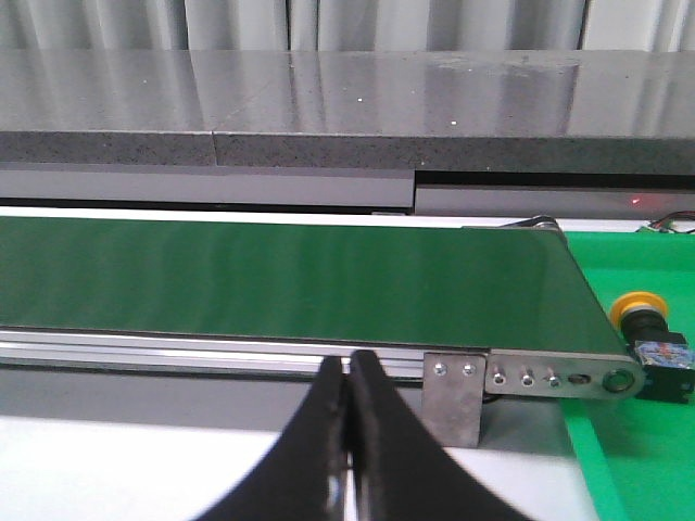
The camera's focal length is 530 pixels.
camera range to the surface at (488,28) (cm):
113.4
camera range to the surface at (656,274) (cm):
48.3
camera range to the surface at (38,37) (cm):
121.6
camera range to the surface at (691,170) (cm):
54.6
camera range to the surface at (384,359) (cm):
29.9
camera range to the surface at (606,142) (cm):
54.0
